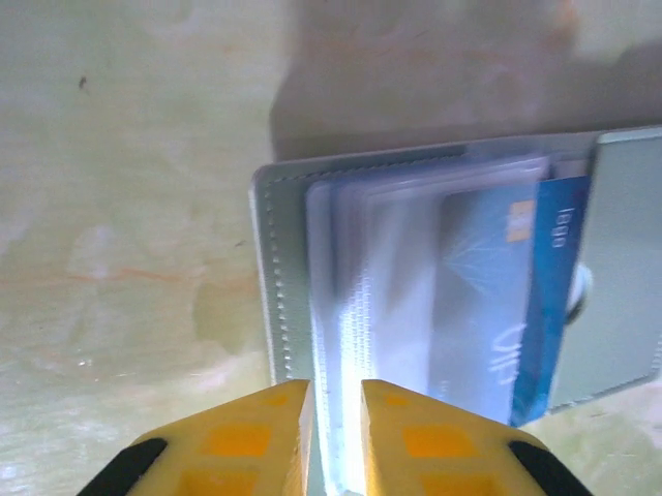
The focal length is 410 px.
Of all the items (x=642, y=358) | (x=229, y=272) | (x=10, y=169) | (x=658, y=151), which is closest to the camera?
(x=10, y=169)

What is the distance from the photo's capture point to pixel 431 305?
10.5 centimetres

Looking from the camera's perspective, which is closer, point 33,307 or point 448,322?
point 33,307

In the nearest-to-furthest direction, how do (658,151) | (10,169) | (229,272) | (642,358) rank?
(10,169) → (229,272) → (658,151) → (642,358)

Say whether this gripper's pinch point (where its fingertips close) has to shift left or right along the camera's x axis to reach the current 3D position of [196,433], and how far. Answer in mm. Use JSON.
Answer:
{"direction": "left", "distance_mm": 23}

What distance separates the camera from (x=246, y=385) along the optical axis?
0.11 meters

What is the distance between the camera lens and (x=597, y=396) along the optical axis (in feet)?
0.53

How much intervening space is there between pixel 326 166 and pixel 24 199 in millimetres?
60

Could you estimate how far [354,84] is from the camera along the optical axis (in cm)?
9.3

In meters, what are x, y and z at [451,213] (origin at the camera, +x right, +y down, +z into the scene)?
(0.029, -0.008, 0.099)

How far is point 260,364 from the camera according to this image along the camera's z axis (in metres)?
0.11

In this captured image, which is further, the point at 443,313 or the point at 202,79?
the point at 443,313

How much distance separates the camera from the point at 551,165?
0.362ft

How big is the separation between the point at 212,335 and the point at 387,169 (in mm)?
58

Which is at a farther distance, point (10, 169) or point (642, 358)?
point (642, 358)

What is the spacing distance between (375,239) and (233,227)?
0.108ft

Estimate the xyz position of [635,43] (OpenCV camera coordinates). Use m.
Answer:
(0.091, -0.061, 0.120)

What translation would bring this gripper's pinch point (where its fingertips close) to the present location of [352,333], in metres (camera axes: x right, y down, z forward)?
(0.004, -0.009, 0.004)

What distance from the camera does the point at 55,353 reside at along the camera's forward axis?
8.8cm

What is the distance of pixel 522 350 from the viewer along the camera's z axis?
0.412 ft

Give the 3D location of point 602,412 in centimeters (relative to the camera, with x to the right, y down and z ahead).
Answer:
(12.3, 7.5, 18.3)

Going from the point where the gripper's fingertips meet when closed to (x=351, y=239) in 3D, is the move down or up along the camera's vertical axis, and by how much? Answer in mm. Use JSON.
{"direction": "up", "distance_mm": 32}

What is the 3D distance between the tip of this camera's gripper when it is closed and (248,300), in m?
0.03

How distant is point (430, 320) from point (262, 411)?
52 mm

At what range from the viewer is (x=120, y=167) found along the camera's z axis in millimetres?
81

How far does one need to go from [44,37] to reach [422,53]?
7.7cm

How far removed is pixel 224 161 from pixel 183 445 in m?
0.06
